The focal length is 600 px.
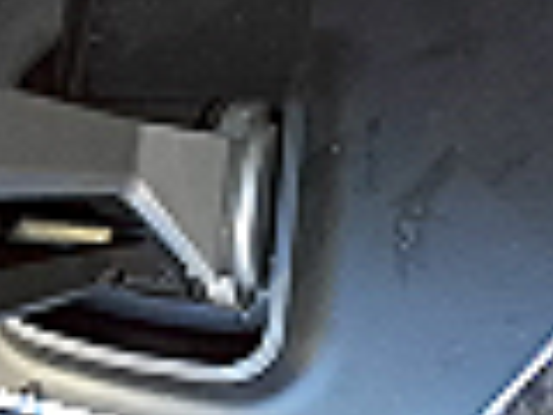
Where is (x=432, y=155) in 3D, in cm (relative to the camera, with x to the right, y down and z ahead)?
(9.4, -3.3, 40.2)

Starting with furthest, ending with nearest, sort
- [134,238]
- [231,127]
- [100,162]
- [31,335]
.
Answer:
1. [31,335]
2. [231,127]
3. [134,238]
4. [100,162]

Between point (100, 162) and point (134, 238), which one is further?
point (134, 238)

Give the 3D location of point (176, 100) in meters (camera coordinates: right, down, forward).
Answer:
(-0.078, -0.083, 0.462)

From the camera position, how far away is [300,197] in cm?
40.9

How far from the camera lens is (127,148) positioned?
9.44 inches

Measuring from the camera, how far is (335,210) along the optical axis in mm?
406

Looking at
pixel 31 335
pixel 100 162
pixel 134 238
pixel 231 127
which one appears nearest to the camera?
pixel 100 162

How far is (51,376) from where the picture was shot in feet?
1.41

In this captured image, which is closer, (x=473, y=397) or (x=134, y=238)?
(x=134, y=238)

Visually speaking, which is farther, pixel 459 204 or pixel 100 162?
pixel 459 204

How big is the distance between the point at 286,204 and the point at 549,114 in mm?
163

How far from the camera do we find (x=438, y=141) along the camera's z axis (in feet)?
1.32

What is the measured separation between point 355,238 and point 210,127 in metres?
0.12

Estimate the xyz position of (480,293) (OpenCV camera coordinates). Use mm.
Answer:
(118, 51, 390)

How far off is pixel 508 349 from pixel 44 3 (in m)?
0.41

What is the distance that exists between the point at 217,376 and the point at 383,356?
10.3 cm

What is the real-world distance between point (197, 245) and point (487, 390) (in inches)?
7.95

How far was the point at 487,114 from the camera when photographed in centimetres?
39.9

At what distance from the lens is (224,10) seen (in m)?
0.47

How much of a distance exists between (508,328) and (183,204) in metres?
0.22

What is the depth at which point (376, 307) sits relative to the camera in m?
0.40

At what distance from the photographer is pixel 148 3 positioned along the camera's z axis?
48.1cm
